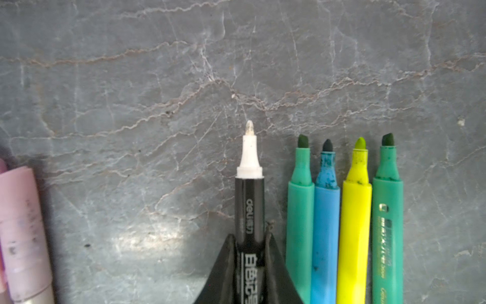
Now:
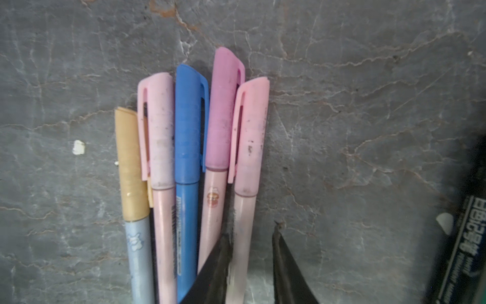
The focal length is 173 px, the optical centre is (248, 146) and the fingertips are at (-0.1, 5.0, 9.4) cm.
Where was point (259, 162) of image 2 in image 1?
[35, 256]
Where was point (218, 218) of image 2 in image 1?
out of view
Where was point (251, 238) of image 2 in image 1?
out of view
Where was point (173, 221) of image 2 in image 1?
out of view
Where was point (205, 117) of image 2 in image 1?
out of view
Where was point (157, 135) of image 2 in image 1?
out of view
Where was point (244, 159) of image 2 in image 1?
[9, 264]
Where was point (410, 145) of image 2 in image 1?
[206, 188]
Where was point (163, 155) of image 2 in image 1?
out of view
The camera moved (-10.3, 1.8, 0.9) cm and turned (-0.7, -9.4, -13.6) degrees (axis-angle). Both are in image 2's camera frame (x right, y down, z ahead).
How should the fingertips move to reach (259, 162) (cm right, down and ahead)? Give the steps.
Match in image 1: (35, 256)
Lens distortion: small
Without the rotation = (35, 256) rotated by (0.7, 9.4, 13.6) degrees = (81, 194)
Shift in x = 81 − 259 = -178 px
Pixels from centre = 81 − 248 = -167 px
Depth = (focal length × move right − pixels from centre × move ahead) / shift = (173 × (-10.3) − (-167) × 0.9) / (-178) = (-1781.9 − (-150.3)) / (-178) = -1631.6 / (-178) = 9.2 cm
Right of the camera = (x − centre x) × depth / focal length = (259 − 248) × 9.2 / 173 = 0.6 cm
Down from the camera = (y − centre y) × depth / focal length = (162 − 146) × 9.2 / 173 = 0.9 cm
From the fingertips = (right, down, depth) − fingertips = (0.6, 0.9, 9.2) − (-0.1, 5.0, 9.4) = (0.7, -4.1, -0.2) cm
Would closing now pinch that exact spot? no
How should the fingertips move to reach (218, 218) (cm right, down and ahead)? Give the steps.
Match in image 1: out of view, so can't triangulate
Depth by eye ≈ 9.4 cm
Right of the camera ≈ -1.7 cm
Down from the camera ≈ 3.7 cm
From the fingertips = (right, down, depth) − fingertips = (-1.7, 3.7, 9.4) − (-0.1, 5.0, 9.4) = (-1.6, -1.3, 0.0) cm
Would closing now pinch that exact spot? maybe
